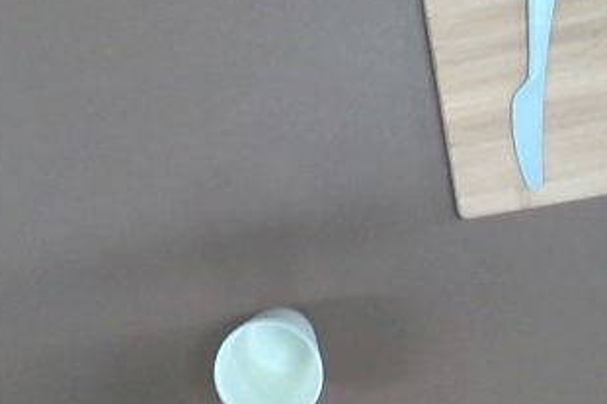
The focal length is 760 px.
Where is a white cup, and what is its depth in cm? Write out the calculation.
Position in the image: (268, 365)
Opposite edges: (215, 383), (321, 357)
Span in the image = sqrt((321 - 215)^2 + (383 - 357)^2) = 109 px
Physical span: about 7.7 cm
Distance = focal length * physical span / span in the image = 760 * 7.7 / 109 = 53.7 cm
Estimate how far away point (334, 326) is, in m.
0.600
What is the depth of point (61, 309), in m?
0.610
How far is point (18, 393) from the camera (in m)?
0.624
